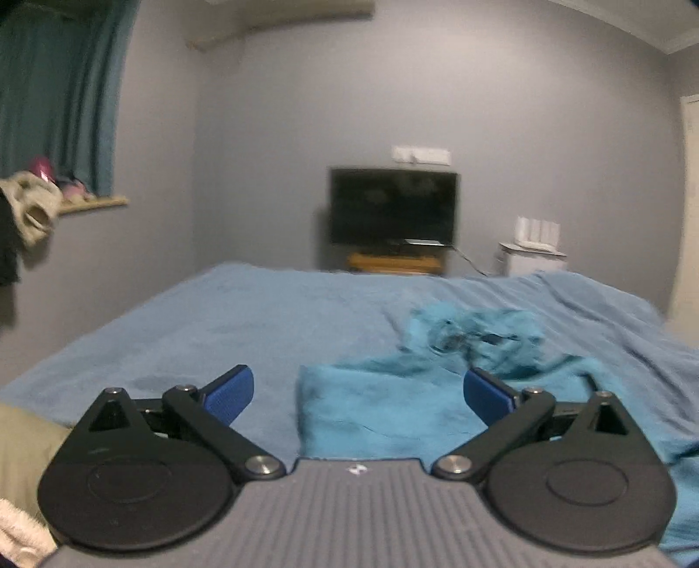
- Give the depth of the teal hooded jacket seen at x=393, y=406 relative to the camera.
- approximately 1.5 ft
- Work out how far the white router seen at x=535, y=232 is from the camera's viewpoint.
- approximately 6.2 ft
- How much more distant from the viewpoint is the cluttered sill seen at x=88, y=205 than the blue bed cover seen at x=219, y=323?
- approximately 1.6 ft
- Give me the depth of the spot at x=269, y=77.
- approximately 6.0 ft
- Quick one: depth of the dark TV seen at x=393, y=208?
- approximately 6.1 ft
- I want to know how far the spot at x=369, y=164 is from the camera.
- approximately 6.3 ft
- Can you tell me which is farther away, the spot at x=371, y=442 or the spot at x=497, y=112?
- the spot at x=497, y=112
